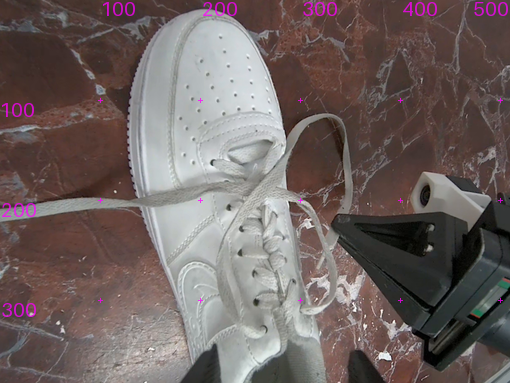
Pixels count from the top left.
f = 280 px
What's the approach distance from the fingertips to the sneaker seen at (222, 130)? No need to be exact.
Approximately 10 centimeters.
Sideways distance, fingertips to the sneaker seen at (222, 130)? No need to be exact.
It's 3 centimeters to the left.
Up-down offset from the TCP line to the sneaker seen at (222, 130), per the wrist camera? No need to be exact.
5 centimeters up.
